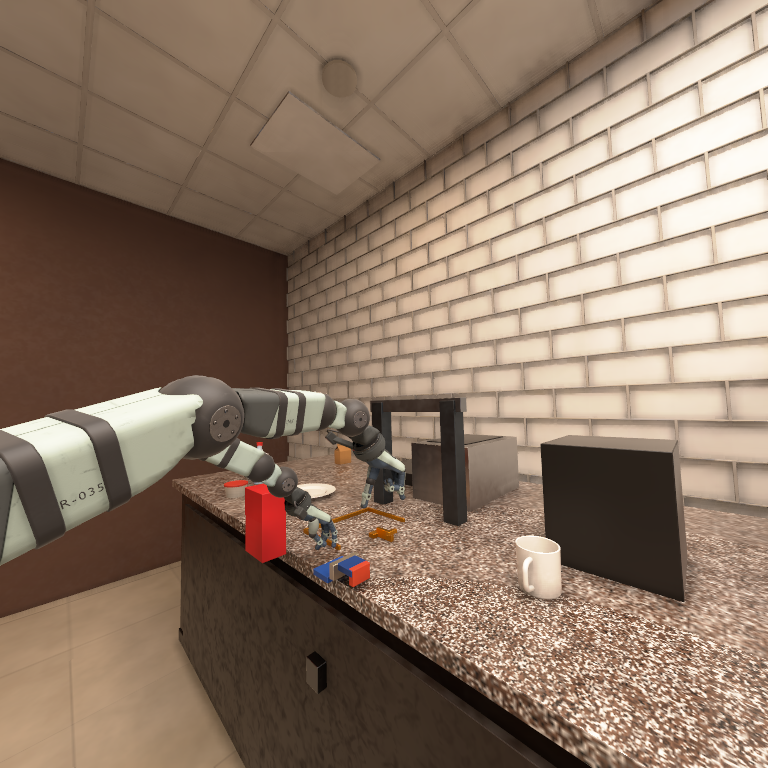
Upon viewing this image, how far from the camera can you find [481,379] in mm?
1912

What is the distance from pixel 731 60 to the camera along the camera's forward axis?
1.221 metres

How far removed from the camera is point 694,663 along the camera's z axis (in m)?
0.495

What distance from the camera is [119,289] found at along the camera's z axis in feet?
8.306

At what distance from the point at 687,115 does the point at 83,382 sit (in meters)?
3.778

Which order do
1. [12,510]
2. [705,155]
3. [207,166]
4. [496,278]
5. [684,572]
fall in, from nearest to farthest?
1. [12,510]
2. [684,572]
3. [705,155]
4. [496,278]
5. [207,166]

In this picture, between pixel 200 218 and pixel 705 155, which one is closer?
pixel 705 155

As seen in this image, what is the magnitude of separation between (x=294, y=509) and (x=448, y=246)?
1.919m

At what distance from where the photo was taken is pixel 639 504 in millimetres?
694

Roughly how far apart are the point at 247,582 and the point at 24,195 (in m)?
3.033

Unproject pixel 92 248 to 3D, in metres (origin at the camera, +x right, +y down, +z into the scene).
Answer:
(-2.227, -1.035, 2.431)

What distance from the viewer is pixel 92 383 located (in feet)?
7.825

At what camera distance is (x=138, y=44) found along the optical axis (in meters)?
1.489

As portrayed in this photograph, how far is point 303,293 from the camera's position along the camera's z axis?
3361 millimetres

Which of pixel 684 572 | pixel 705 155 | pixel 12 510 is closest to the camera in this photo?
pixel 12 510

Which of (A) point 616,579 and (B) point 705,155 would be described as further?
(B) point 705,155

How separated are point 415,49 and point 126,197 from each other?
8.036 feet

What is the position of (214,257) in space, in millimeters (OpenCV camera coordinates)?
(-1628, -1215, 3057)

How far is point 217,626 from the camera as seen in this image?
4.183 feet

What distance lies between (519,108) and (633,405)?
1726 millimetres

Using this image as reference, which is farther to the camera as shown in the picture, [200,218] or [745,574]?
[200,218]

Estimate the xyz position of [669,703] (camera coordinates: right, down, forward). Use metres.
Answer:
(0.387, 0.433, 0.431)

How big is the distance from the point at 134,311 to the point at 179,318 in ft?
1.037
